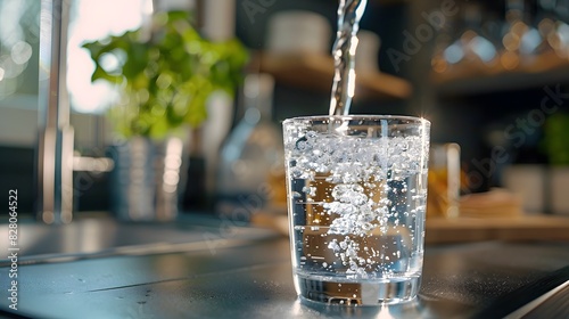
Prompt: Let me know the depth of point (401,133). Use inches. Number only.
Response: 23.3

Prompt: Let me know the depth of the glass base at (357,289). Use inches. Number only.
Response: 22.9

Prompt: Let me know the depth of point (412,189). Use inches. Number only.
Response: 23.5

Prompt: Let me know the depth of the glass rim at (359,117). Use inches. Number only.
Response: 23.1

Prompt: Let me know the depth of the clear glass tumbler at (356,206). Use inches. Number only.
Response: 23.2

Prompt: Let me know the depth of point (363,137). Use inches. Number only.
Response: 23.1

